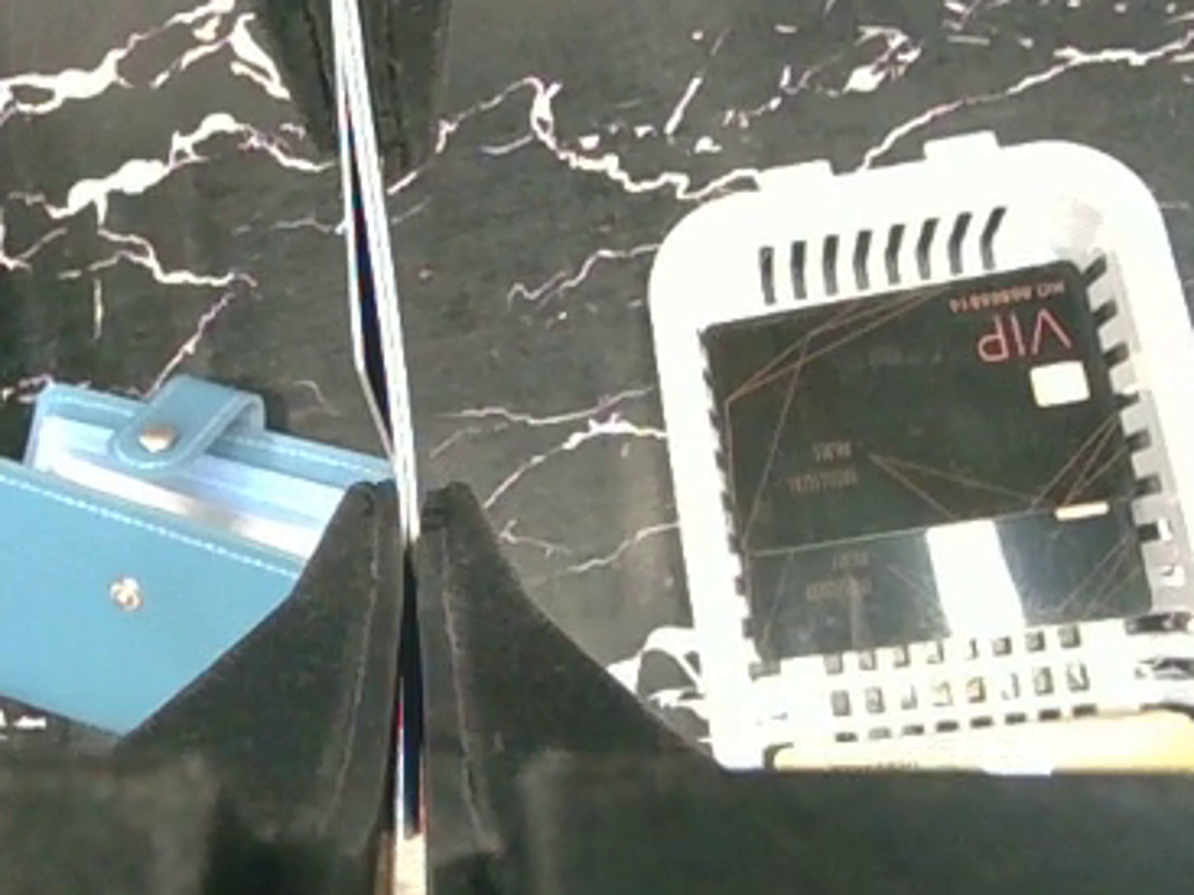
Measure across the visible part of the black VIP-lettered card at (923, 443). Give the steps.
Physical size ~ 7.7 cm
Opposite edges: (900, 294), (952, 632)
Apparent size = sqrt((952 - 900)**2 + (632 - 294)**2) = 342 px
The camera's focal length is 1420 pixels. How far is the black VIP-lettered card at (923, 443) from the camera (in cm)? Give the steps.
Depth = focal length * physical size / apparent size = 1420 * 7.7 / 342 = 32.0 cm
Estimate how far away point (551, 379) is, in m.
0.355
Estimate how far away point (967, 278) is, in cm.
32.5
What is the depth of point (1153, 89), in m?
0.336
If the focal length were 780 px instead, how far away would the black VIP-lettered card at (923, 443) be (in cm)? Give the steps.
Depth = focal length * physical size / apparent size = 780 * 7.7 / 342 = 17.6 cm
